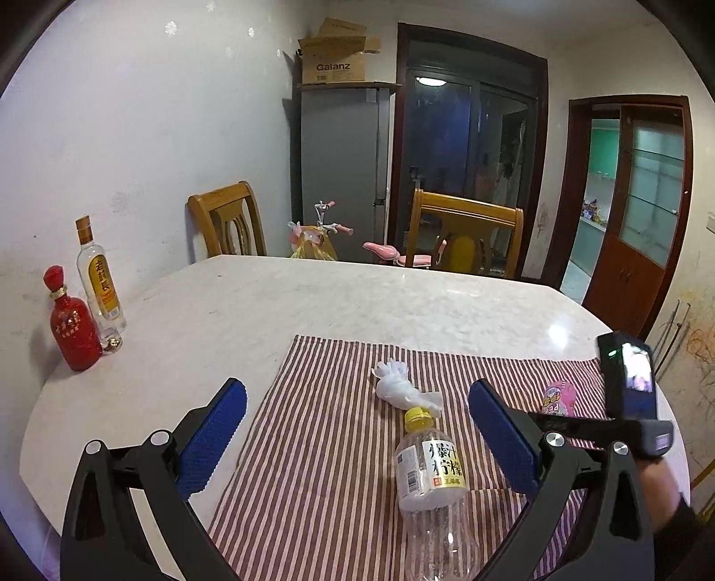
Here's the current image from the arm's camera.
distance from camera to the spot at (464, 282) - 0.687m
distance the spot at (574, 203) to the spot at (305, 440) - 3.146m
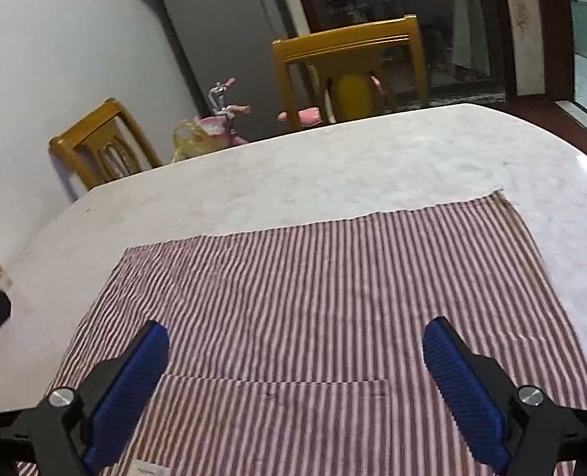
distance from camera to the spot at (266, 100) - 1.841m
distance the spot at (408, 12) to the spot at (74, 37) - 2.287m
